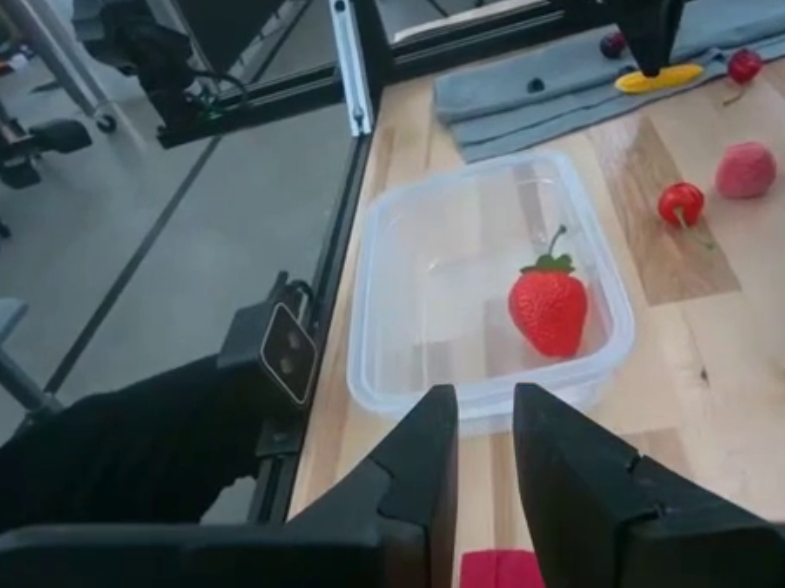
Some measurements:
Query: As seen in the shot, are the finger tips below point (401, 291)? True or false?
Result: True.
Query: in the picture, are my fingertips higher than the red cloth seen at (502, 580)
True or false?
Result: True.
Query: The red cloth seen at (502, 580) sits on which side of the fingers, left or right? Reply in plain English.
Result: To line up with the red cloth seen at (502, 580), the gripper must shift right.
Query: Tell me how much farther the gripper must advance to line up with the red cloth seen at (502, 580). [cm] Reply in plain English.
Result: The gripper's remaining advance to be level with the red cloth seen at (502, 580) is 5.5 centimetres.
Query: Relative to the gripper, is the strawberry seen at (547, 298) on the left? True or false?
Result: false
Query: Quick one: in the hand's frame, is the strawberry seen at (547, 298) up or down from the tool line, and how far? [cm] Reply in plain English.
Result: The up/down move of the end effector in its own frame that lines it up with the strawberry seen at (547, 298) is 3.4 centimetres down.
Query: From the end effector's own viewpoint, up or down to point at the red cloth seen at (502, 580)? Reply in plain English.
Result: As shown by the wrist cam, the gripper reaches the red cloth seen at (502, 580) in aim by moving down.
